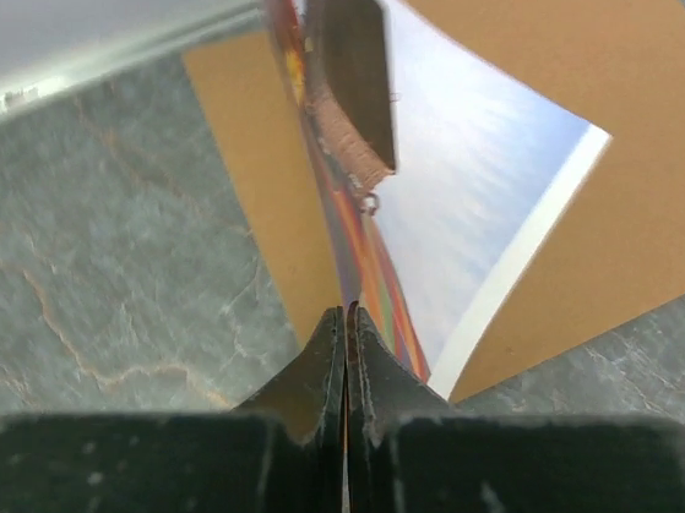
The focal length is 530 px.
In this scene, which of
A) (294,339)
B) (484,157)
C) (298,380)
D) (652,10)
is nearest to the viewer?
(298,380)

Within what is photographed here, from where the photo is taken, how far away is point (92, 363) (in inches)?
11.95

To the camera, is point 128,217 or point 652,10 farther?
point 652,10

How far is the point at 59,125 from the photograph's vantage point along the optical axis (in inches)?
14.36

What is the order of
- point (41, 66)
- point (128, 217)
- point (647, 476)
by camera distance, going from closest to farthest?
point (647, 476), point (128, 217), point (41, 66)

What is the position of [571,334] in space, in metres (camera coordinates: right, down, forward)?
(0.141, 0.048, 0.322)

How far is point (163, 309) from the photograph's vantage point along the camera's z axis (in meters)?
0.32

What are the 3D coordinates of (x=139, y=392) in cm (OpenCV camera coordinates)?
(-11.4, 7.6, 29.8)

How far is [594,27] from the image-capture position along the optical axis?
0.42m

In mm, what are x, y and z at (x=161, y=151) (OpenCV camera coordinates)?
(-123, -71, 361)

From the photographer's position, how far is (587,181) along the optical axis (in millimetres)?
365

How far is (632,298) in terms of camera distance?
333 millimetres

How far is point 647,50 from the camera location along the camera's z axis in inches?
16.45

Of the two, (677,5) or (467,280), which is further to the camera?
(677,5)

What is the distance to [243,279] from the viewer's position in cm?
32.8

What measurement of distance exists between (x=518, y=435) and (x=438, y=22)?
43.5 centimetres

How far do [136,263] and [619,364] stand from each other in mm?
303

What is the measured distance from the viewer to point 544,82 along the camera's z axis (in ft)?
1.30

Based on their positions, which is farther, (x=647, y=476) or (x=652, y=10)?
(x=652, y=10)

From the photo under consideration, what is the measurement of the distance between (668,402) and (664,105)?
0.23m

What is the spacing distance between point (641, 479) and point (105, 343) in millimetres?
320

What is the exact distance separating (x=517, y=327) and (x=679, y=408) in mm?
106

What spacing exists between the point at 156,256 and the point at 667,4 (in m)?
0.46
